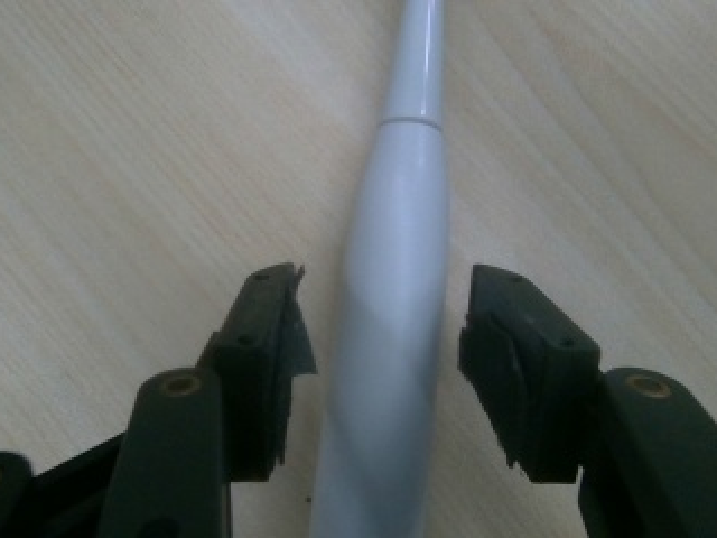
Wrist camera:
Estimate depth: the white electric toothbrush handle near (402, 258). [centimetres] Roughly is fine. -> 11 cm
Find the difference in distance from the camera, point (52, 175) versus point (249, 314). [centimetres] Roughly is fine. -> 5 cm
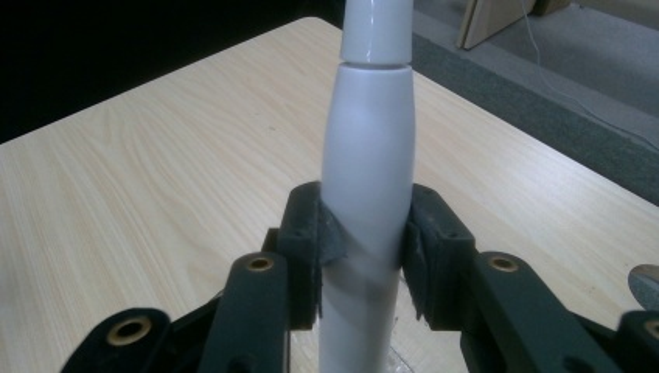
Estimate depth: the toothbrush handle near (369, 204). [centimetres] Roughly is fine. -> 8 cm
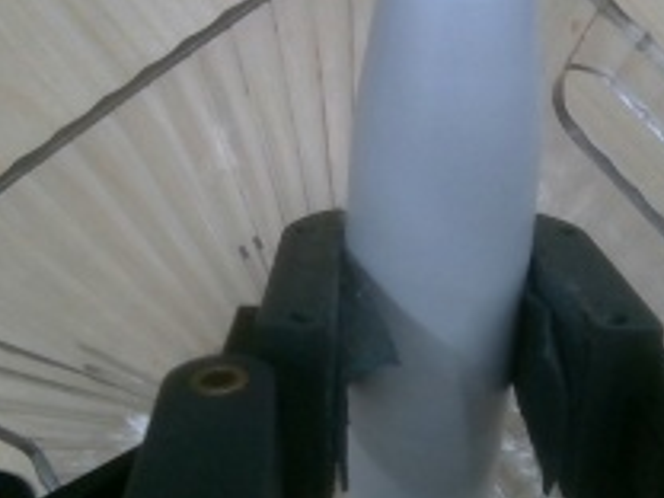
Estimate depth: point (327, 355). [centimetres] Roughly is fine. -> 7 cm
